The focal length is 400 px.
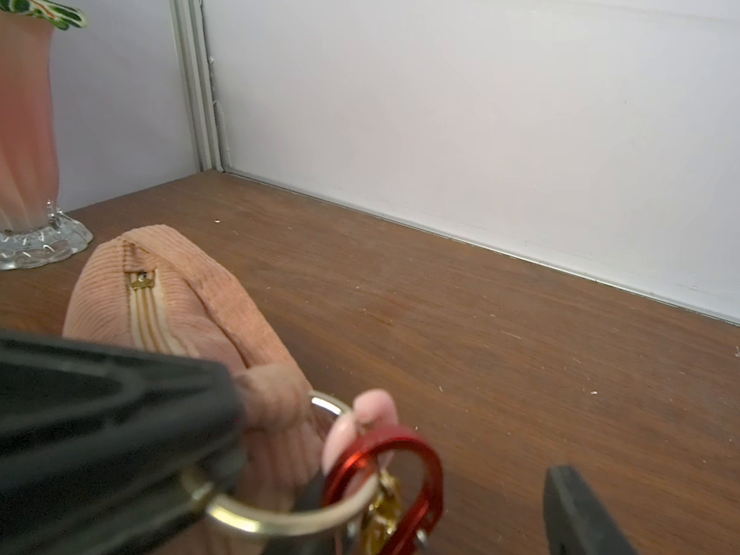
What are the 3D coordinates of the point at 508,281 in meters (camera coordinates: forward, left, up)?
(0.494, -0.181, -0.005)

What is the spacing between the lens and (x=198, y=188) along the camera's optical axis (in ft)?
2.47

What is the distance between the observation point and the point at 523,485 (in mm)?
272

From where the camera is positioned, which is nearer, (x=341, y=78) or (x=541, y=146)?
(x=541, y=146)

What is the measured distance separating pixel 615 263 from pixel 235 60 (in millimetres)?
667

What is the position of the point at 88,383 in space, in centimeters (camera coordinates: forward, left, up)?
(7.5, 4.4, -1.5)

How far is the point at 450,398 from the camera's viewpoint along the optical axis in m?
0.34

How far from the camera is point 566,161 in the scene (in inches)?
17.92

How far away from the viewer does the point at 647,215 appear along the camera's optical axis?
1.401 feet

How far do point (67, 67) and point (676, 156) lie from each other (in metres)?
0.78

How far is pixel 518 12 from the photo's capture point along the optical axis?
0.42 meters

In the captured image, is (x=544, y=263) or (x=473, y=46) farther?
(x=544, y=263)

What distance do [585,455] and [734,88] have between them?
365mm

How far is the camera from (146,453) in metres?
0.07

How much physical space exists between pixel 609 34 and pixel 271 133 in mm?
540

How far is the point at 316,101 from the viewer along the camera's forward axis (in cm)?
63.8

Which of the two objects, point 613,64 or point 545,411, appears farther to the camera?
point 613,64
